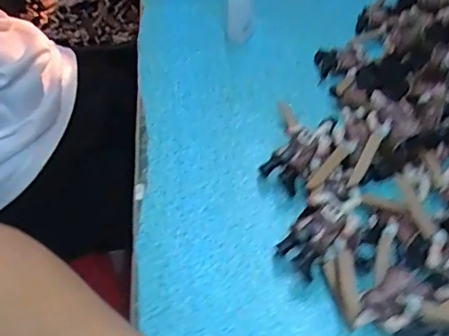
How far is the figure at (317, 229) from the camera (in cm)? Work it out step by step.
Edges: (356, 195), (302, 277)
True size ~ 6.5 cm
Apparent size = sqrt((356 - 302)**2 + (277 - 195)**2) = 98 px
Focal length ~ 480 px
Depth = focal length * true size / apparent size = 480 * 6.5 / 98 = 31.8 cm
